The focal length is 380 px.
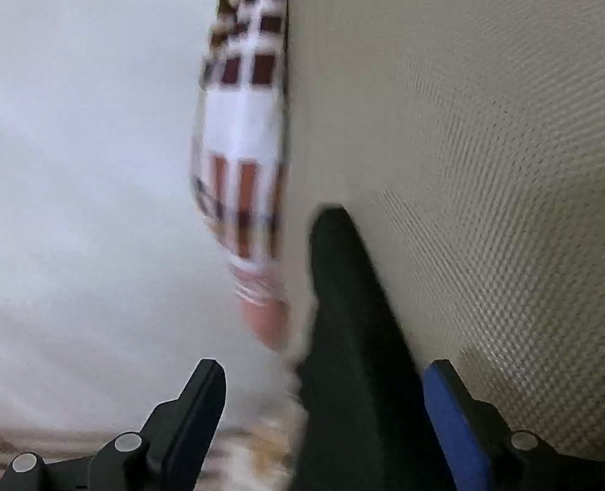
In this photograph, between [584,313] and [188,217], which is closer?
[584,313]

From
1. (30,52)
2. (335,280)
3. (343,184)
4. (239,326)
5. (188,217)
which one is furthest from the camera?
(239,326)

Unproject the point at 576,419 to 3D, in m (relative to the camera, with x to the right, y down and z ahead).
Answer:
(0.067, 0.042, 0.068)

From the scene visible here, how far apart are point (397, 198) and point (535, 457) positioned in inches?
5.35

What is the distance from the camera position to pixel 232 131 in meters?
0.564

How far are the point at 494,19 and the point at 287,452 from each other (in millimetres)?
1075

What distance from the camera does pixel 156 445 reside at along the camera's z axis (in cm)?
7.3

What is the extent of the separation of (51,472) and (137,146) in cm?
76.6

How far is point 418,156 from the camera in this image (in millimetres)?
154

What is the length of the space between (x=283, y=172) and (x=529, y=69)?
20.27 inches

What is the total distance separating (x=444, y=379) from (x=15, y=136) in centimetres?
89.9

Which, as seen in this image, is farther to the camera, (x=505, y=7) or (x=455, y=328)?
(x=455, y=328)

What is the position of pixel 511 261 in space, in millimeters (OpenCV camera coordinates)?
(59, 4, 97)

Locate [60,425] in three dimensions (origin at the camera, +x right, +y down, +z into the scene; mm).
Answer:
(-1025, 727, 1234)

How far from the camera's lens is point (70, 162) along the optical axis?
0.703 m

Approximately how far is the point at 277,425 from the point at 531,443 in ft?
3.589

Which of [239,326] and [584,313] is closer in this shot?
[584,313]

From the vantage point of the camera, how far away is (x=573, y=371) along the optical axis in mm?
71

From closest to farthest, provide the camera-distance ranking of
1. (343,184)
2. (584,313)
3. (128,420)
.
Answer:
(584,313) → (343,184) → (128,420)

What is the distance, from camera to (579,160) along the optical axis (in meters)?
0.068

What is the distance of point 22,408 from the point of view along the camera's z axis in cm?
113.5

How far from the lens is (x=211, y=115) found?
60.6 centimetres

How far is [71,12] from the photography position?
1.721 feet
